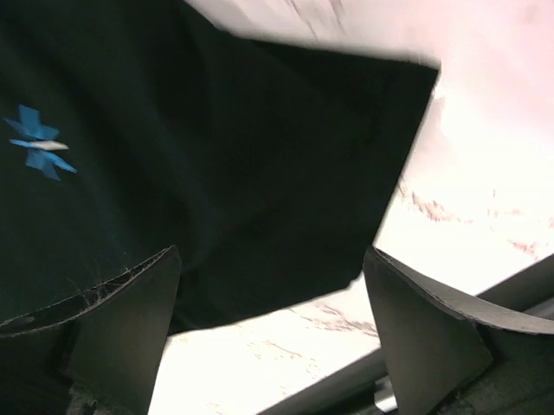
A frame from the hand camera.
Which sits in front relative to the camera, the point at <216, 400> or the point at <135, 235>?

the point at <135, 235>

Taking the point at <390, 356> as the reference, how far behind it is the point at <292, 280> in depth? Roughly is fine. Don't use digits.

five inches

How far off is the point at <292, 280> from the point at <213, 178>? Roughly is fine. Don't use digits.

three inches

